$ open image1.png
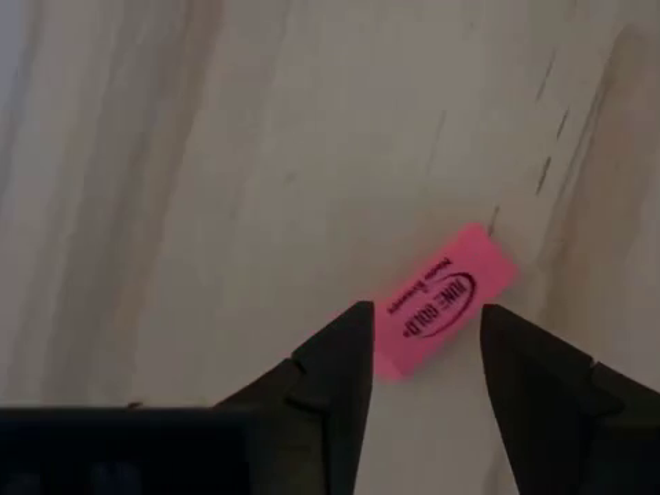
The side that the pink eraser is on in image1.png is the right.
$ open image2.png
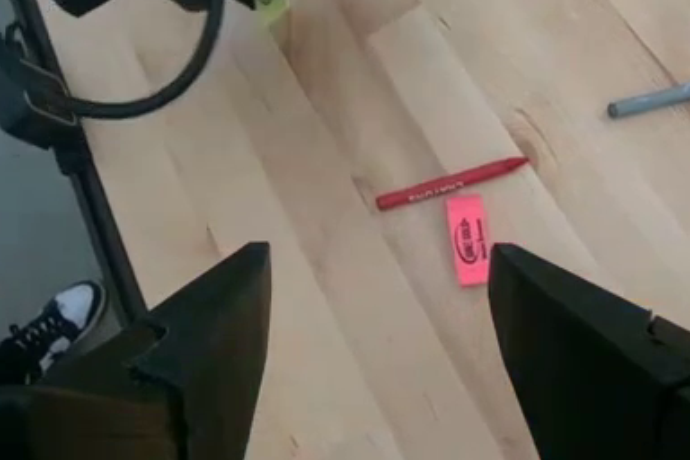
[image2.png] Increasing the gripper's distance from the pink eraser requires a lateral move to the left.
